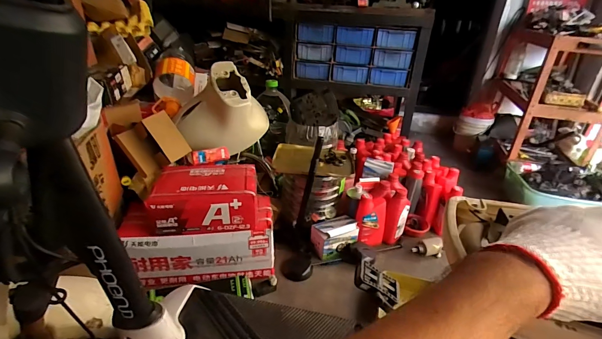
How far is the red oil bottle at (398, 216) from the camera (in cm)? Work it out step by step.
Edges: (400, 188), (394, 244)
Actual size: about 21.6 cm
Apparent size = sqrt((400 - 394)^2 + (244 - 188)^2) = 56 px
Focal length: about 320 px
Distance from the camera = focal length * actual size / apparent size = 320 * 21.6 / 56 = 123.4 cm
